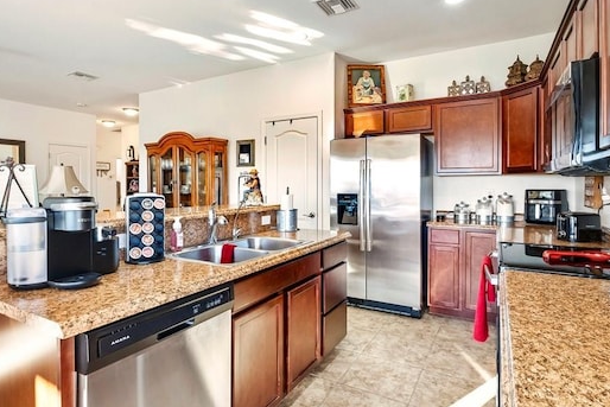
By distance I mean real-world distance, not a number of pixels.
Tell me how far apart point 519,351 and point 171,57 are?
4.27 metres

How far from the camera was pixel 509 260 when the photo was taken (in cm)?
197

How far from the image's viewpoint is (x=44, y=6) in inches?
110

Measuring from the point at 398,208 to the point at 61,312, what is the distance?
9.89 feet

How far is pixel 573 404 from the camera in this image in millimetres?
699

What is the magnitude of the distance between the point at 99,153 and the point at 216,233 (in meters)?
6.72

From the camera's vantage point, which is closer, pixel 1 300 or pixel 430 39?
pixel 1 300

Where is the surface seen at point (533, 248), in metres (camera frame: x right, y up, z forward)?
(1.40, -0.27, 2.29)

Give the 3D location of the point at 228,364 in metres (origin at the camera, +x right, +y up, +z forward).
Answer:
(-0.35, -0.72, 1.67)

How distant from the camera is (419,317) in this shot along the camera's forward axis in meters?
3.64

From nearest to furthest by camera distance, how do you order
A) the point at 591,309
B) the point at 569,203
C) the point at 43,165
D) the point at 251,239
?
the point at 591,309
the point at 251,239
the point at 569,203
the point at 43,165

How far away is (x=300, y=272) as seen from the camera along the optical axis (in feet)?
7.40

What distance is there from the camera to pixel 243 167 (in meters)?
4.77

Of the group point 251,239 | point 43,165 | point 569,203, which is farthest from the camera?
point 43,165

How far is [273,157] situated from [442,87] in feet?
6.92

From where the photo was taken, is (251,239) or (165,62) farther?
(165,62)

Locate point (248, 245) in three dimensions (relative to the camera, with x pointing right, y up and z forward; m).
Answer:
(-0.41, -0.30, 2.63)

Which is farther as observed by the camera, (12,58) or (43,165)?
(43,165)

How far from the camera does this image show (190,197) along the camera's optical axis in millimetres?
4984

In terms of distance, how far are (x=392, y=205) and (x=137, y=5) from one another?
2.87 meters

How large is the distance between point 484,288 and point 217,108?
400 cm

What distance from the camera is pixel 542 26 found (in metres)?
3.38

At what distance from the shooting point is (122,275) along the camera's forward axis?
5.15ft
